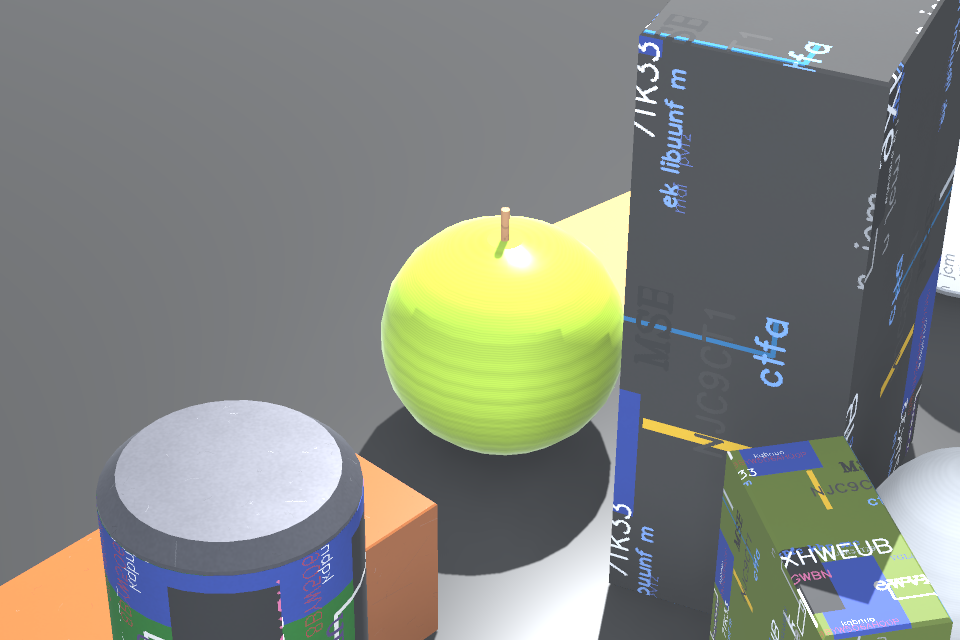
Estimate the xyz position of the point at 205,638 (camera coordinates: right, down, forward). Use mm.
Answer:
(-53, 62, 410)

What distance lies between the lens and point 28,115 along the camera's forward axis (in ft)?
2.657

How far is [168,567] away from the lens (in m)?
0.402

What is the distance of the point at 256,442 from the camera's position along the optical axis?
42.7 cm

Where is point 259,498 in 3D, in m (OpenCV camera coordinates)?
(-0.043, 0.035, 0.412)

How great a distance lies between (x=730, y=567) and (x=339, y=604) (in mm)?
125

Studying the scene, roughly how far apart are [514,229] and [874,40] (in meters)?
0.156

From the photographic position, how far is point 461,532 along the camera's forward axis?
0.610 m

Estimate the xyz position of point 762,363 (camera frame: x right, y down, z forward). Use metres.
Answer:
(0.071, 0.011, 0.529)

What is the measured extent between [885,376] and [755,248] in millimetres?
77

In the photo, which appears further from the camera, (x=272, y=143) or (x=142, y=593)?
(x=272, y=143)

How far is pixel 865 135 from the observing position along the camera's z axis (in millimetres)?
483

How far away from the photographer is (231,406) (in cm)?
43.7

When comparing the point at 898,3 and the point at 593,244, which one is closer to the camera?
the point at 898,3

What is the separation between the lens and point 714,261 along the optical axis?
51.9 centimetres

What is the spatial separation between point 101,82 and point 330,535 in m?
0.460

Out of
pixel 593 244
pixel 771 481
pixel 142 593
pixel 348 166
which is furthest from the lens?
pixel 348 166

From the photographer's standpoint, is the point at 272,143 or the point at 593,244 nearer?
the point at 593,244

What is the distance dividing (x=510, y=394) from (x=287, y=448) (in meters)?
0.182

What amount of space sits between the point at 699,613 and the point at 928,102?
15.5 cm

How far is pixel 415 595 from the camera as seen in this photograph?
561 millimetres

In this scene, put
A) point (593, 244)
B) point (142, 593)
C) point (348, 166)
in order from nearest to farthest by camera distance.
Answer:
point (142, 593)
point (593, 244)
point (348, 166)

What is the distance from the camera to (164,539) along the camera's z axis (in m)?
0.403
